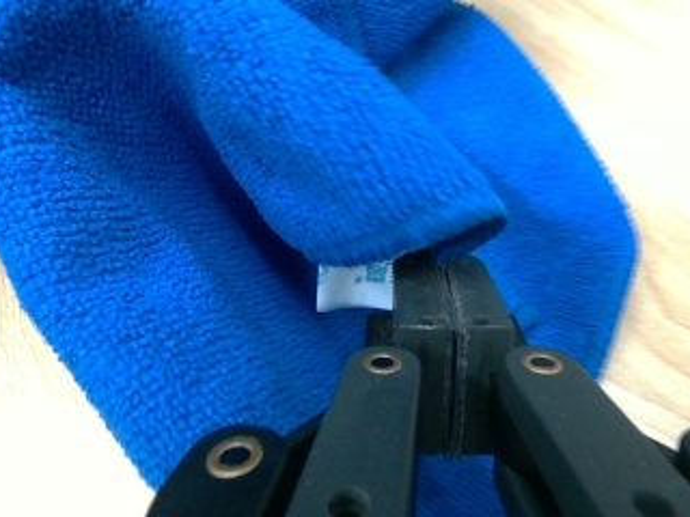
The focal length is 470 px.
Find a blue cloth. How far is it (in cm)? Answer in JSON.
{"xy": [192, 205], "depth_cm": 11.0}
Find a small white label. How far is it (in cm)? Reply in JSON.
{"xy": [359, 285], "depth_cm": 11.3}
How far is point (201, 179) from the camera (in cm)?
11.5
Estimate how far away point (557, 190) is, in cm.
13.3
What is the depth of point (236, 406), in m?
0.092
